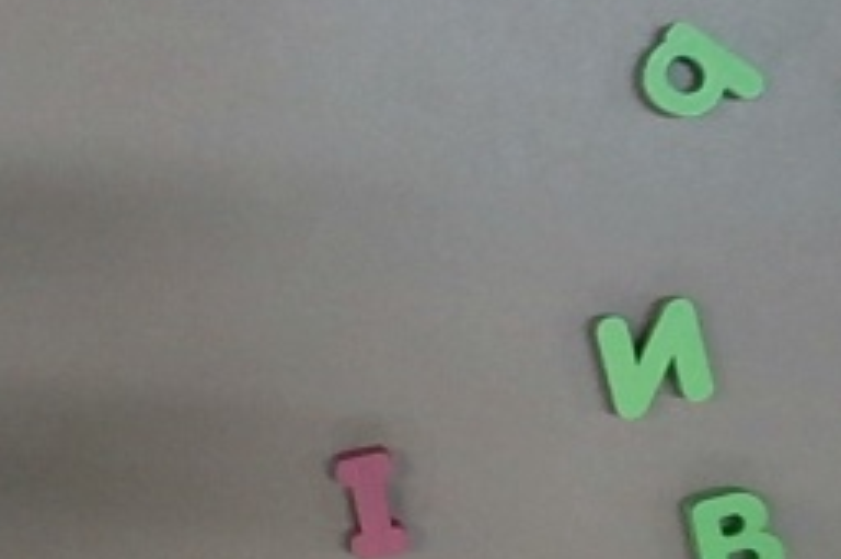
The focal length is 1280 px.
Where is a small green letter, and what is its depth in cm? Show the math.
Pixel: (744, 557)
Edge pixels: (691, 551), (771, 531)
Span in the image = sqrt((771 - 691)^2 + (551 - 531)^2) = 82 px
Physical span: about 2.5 cm
Distance = focal length * physical span / span in the image = 1280 * 2.5 / 82 = 39.0 cm
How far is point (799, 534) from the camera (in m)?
0.386
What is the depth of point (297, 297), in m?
0.380
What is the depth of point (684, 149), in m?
0.375
